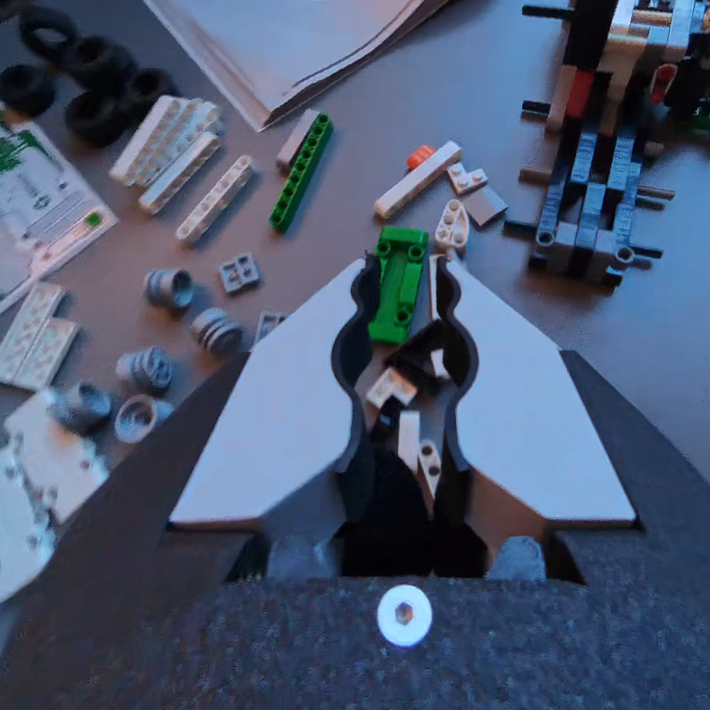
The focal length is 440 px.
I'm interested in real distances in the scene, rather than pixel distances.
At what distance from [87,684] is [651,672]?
5.8 centimetres

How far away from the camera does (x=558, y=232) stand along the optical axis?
17.1 centimetres

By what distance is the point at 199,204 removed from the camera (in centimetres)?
23.2

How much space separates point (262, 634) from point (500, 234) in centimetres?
19.0

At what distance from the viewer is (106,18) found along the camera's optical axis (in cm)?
29.7

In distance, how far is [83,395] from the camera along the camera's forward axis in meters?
0.22

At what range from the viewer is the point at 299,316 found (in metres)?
0.11

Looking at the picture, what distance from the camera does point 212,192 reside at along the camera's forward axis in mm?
233

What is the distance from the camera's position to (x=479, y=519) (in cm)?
7.4

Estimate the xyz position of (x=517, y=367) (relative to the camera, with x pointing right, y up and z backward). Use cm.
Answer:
(3.4, -0.2, -8.9)

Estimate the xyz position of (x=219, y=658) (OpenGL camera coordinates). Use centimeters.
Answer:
(-1.4, -3.1, -5.2)

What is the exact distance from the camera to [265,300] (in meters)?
0.22

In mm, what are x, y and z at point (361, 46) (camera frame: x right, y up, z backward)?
(4, 185, -243)

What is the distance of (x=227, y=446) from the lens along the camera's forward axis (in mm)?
80
